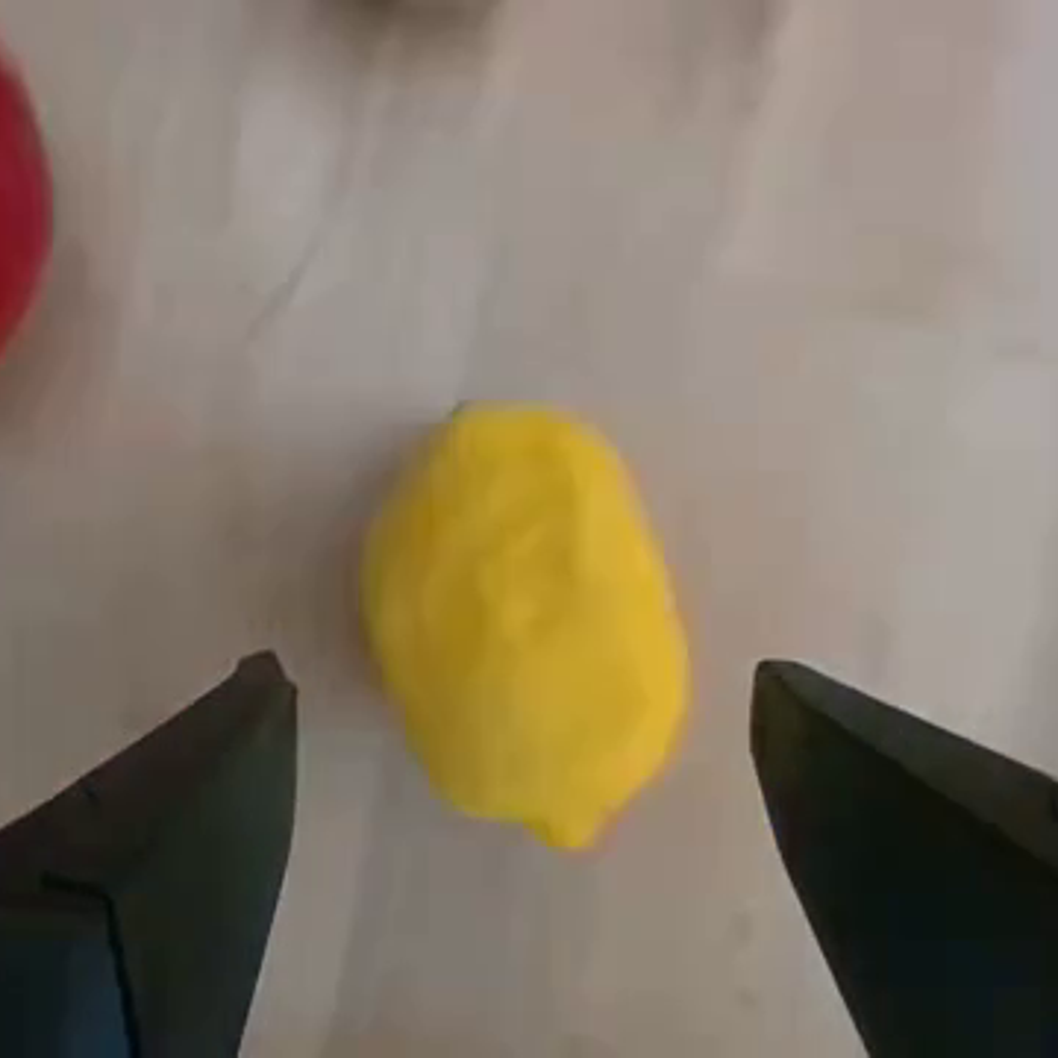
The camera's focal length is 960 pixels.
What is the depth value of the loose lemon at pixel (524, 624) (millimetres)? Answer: Around 135 millimetres
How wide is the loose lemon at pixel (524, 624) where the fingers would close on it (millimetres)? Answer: Around 46 millimetres
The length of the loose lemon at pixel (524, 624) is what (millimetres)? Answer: Around 66 millimetres
